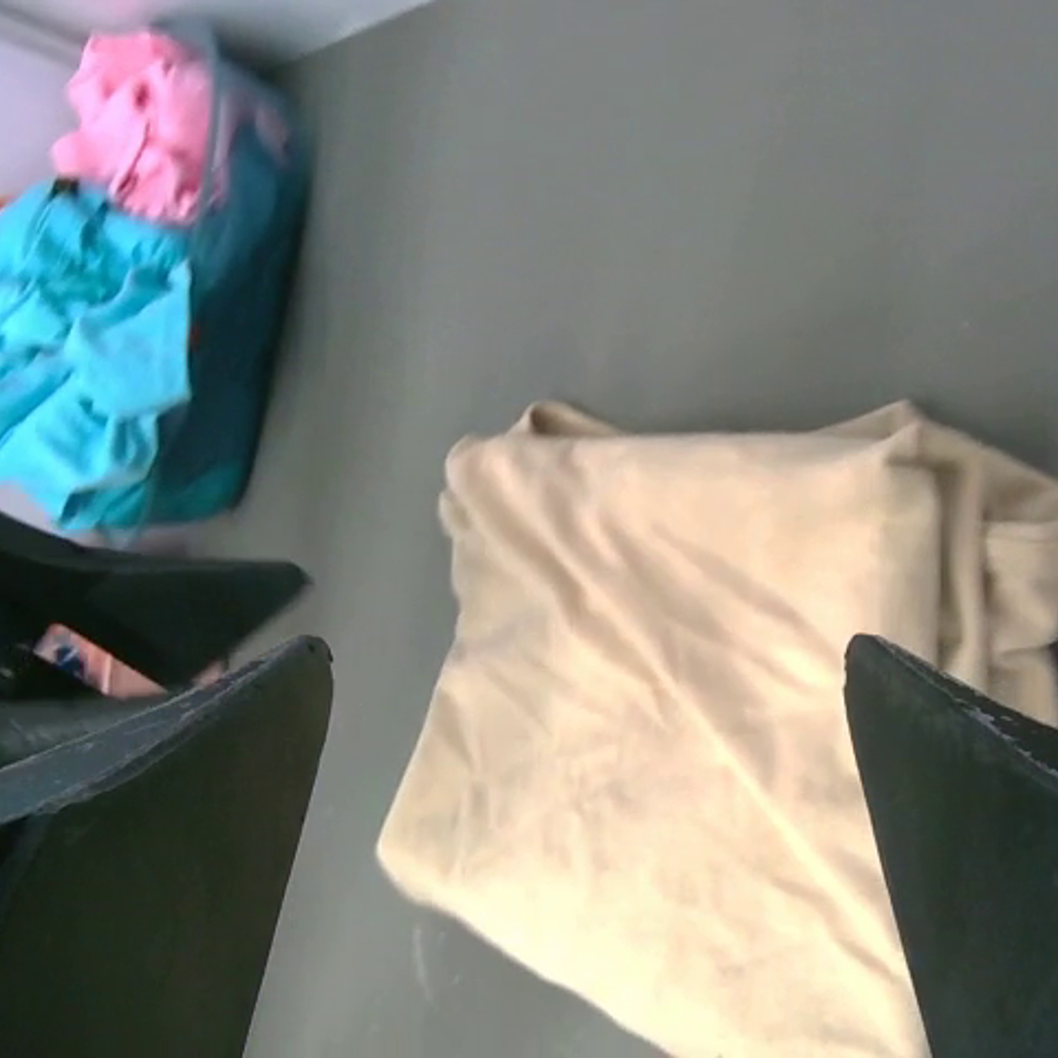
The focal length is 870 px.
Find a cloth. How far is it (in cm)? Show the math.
Position in the image: (62, 351)
Edge pixels: (5, 478), (137, 219)
Span in the image = sqrt((137 - 5)**2 + (478 - 219)**2) = 291 px
True span ~ 19.8 cm
Depth = focal length * true span / span in the image = 870 * 19.8 / 291 = 59.2 cm
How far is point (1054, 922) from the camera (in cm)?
8.2
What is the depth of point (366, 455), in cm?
50.3
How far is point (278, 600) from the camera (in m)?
0.32
